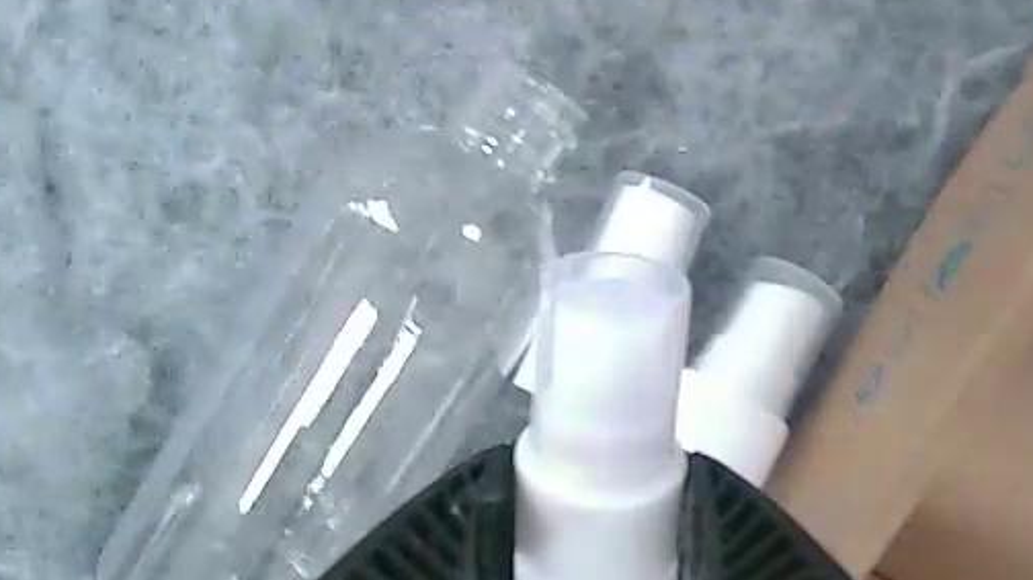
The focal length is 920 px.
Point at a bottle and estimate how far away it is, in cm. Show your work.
Location: (386, 324)
Opposite edges: (248, 310), (464, 440)
Span in the image = √((464 - 248)² + (440 - 310)²) = 252 px
Actual span ≈ 4.8 cm
Distance = focal length · actual span / span in the image = 920 · 4.8 / 252 = 17.5 cm
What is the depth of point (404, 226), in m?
0.173
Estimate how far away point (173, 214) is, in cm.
17.2
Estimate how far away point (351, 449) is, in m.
0.184
